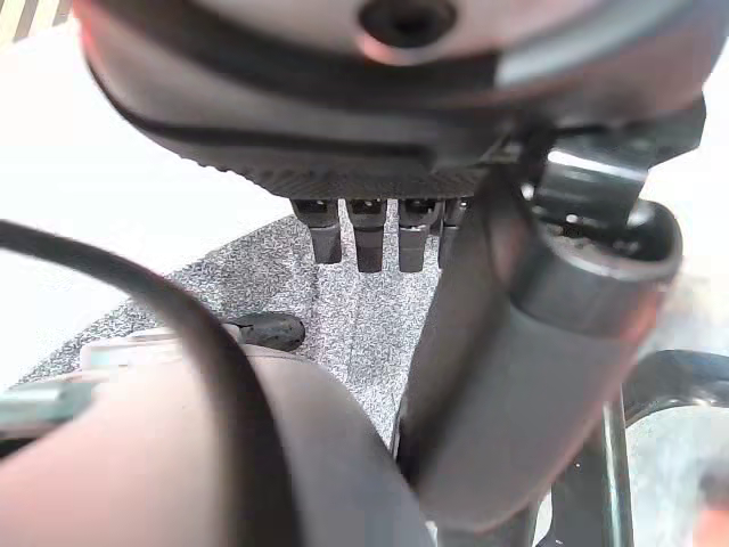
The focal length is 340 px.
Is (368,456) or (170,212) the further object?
(170,212)

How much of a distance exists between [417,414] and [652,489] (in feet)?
1.82

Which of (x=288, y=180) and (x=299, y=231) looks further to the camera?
(x=299, y=231)

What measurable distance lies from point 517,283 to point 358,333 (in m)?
0.61

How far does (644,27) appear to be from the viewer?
0.138ft

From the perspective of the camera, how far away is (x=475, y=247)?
6.9 cm

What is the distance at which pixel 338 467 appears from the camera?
0.08 metres

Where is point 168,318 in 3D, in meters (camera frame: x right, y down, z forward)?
(-0.079, 0.012, 0.128)

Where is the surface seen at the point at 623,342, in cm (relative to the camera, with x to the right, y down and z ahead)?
(4.2, 1.0, 6.0)

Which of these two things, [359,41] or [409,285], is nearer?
[359,41]

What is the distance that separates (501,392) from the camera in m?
0.07

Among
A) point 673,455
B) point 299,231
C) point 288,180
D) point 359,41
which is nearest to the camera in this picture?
point 359,41

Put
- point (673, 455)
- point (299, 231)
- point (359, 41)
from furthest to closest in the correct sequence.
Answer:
1. point (299, 231)
2. point (673, 455)
3. point (359, 41)

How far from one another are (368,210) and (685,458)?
0.59 meters

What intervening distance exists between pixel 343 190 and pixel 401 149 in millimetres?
25

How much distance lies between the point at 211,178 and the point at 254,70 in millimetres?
601

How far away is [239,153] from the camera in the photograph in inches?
2.52

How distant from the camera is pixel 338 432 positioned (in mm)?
85

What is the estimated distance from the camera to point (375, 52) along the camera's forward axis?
50 millimetres

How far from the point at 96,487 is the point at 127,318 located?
598 mm

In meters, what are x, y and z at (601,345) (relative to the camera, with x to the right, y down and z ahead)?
(0.039, 0.010, 0.061)

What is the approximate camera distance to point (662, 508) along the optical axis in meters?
0.45

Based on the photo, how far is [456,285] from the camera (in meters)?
0.08
